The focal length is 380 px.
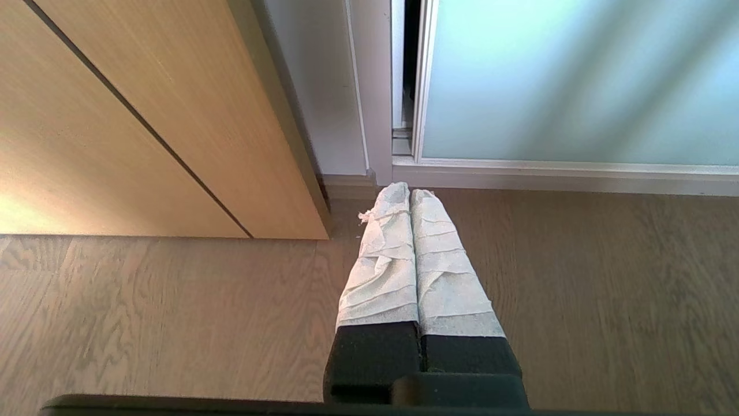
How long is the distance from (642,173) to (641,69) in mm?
290

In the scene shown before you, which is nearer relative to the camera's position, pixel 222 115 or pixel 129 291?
pixel 222 115

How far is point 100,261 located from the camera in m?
0.770

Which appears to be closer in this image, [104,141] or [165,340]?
[104,141]

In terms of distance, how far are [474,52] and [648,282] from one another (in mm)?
548

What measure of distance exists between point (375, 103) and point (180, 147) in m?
0.280

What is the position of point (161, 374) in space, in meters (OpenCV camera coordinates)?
(-0.380, 0.292, 0.674)

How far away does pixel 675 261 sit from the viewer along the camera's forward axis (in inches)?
27.83

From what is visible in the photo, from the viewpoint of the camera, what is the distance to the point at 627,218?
749mm

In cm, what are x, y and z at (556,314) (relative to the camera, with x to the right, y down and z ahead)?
(33.8, 18.3, 68.1)

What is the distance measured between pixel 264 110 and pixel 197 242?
48.8 cm

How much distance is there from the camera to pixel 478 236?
0.752 metres

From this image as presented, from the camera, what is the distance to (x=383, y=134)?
2.114 feet

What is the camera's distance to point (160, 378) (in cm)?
67.1

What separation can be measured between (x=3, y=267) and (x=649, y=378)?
1.259 metres

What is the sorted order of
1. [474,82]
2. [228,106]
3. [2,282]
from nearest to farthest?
1. [228,106]
2. [474,82]
3. [2,282]

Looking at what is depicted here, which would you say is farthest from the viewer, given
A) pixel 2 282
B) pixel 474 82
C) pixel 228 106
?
pixel 2 282

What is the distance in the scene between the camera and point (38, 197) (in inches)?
24.02

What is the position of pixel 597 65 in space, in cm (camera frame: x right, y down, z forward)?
(30.9, -20.3, 50.6)

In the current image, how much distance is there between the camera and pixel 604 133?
25.03 inches

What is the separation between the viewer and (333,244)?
76.1cm

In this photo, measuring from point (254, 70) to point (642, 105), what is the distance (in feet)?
1.867

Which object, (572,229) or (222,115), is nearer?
(222,115)
